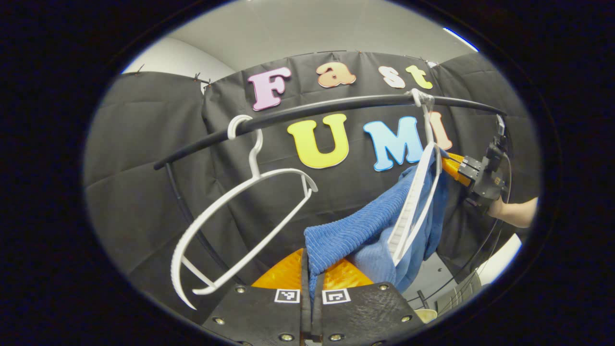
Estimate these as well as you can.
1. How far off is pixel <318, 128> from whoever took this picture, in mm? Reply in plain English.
In this image, the depth of pixel <318, 128> is roughly 803 mm.
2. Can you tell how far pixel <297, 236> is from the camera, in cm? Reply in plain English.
Pixel <297, 236> has a depth from the camera of 88.4 cm.
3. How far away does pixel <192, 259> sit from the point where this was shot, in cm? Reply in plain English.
In camera coordinates, pixel <192, 259> has a depth of 47.6 cm.
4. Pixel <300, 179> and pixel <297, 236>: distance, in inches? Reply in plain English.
The distance of pixel <300, 179> from pixel <297, 236> is about 15.9 in.
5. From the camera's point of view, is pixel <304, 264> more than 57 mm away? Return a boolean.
True
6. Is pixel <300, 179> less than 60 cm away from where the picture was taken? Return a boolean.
False
